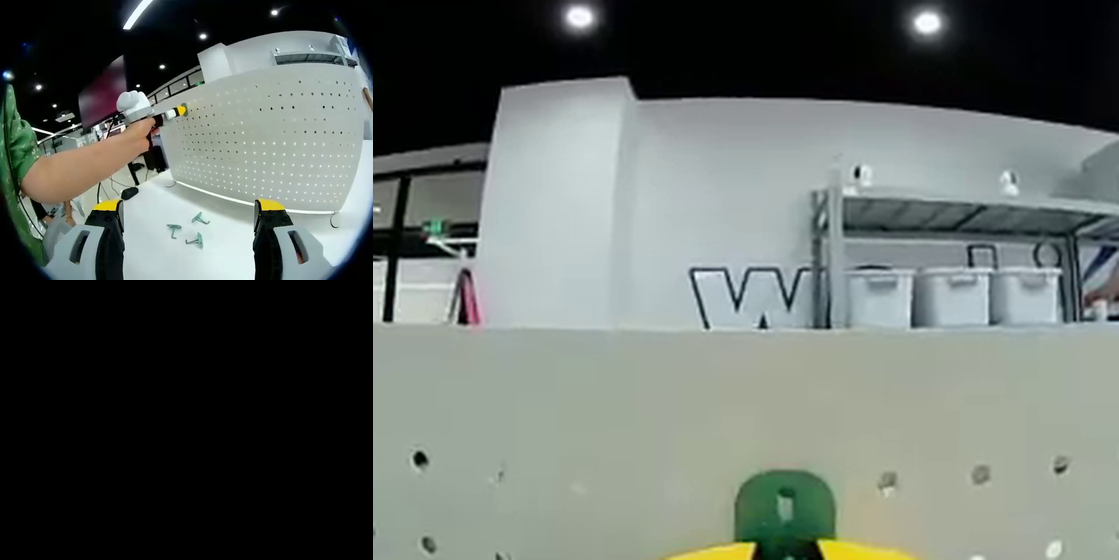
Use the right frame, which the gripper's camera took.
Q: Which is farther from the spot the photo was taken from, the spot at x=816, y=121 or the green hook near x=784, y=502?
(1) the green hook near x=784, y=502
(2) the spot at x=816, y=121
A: (2)
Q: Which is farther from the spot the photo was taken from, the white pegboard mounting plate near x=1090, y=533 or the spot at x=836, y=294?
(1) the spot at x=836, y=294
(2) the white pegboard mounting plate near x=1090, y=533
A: (1)
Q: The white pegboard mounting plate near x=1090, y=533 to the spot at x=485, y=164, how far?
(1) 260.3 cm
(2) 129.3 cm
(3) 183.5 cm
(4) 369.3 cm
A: (4)
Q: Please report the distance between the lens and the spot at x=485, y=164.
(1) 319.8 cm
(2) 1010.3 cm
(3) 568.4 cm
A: (1)
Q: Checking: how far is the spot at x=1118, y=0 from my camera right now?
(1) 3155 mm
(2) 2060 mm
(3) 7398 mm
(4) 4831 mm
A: (2)
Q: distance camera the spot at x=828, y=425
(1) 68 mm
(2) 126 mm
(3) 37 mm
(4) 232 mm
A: (2)
